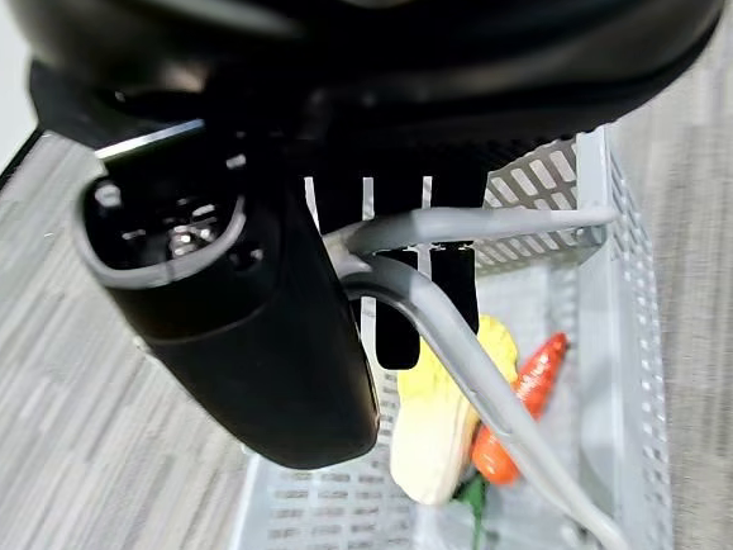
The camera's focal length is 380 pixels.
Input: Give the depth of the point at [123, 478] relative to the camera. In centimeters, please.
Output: 85.5 centimeters
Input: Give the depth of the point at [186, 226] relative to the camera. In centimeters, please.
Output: 5.7 centimeters
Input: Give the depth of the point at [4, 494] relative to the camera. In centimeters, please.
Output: 98.8 centimeters
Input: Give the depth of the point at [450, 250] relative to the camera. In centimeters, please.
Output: 12.3 centimeters
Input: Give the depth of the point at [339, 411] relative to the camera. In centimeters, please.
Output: 8.0 centimeters
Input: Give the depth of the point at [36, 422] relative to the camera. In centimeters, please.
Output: 107.0 centimeters
